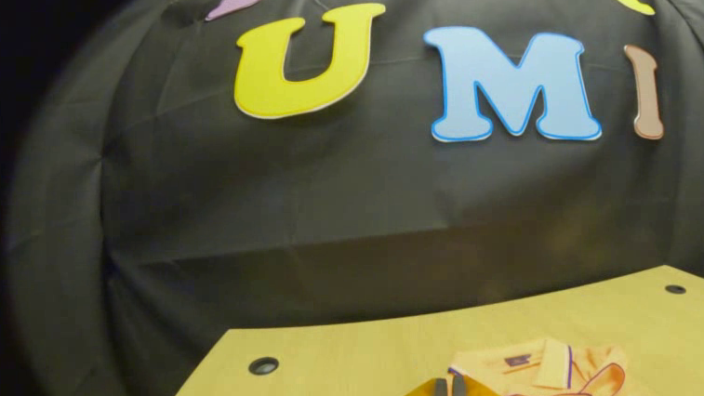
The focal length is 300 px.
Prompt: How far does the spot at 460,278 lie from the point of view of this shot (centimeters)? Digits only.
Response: 54.8

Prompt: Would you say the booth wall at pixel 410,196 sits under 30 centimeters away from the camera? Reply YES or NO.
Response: NO.

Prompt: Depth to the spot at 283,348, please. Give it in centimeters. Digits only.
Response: 48.4

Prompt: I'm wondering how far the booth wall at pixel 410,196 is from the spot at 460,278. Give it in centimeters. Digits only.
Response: 21.5

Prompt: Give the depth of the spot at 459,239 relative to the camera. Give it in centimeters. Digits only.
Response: 54.4

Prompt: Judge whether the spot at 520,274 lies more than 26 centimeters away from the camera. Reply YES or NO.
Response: YES.

